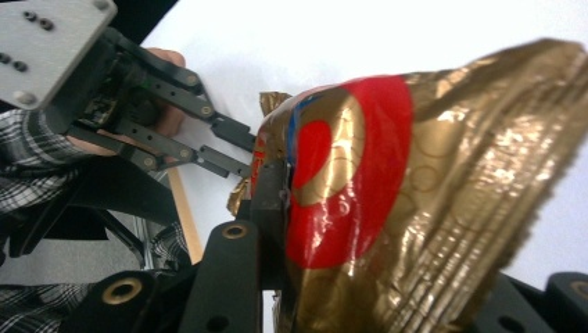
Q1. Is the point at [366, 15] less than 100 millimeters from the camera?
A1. No

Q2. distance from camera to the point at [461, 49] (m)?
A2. 0.165 meters

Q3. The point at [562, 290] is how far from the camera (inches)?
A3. 2.5 inches

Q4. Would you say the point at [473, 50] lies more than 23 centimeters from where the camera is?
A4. No

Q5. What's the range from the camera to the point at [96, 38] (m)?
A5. 0.157 meters

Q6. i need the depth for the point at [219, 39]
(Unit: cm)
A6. 29.5 centimeters

